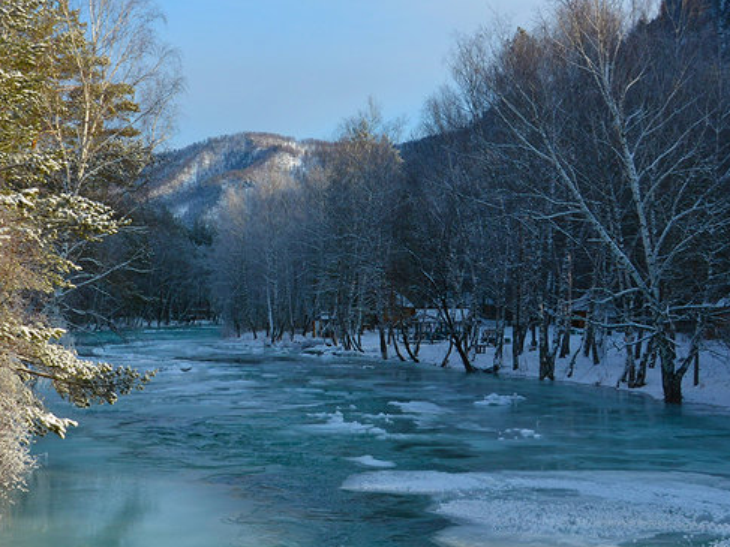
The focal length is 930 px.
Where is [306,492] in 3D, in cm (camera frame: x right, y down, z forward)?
(-110, 391, 1674)

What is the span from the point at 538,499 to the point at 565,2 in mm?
19329

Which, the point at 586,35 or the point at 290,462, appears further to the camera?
the point at 586,35

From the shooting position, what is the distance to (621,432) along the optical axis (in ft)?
83.2

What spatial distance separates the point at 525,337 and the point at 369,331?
23.6 metres

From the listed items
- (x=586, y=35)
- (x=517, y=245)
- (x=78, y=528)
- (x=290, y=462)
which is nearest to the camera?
(x=78, y=528)

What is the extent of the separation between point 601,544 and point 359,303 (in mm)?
47362

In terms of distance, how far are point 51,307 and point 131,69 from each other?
8.35 meters

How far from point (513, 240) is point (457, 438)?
2218 centimetres

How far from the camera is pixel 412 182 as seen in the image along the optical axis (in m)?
60.2

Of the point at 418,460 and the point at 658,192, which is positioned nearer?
the point at 418,460

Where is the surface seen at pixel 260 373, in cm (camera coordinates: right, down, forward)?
(-520, 486, 4486)

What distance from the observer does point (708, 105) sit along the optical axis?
110ft

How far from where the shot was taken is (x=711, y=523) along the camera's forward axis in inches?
579

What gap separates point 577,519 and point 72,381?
8114 millimetres

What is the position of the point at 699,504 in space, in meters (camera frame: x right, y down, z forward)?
(5.25, 3.70, 16.10)

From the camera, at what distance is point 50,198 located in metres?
15.9

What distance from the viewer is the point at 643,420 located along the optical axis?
2809 centimetres

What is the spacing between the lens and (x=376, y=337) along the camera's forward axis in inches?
2915

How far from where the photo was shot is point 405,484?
17427 millimetres

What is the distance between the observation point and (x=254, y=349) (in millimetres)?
68468

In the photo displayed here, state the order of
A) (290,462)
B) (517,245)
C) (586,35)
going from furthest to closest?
(517,245) > (586,35) > (290,462)

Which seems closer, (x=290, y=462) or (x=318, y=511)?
(x=318, y=511)
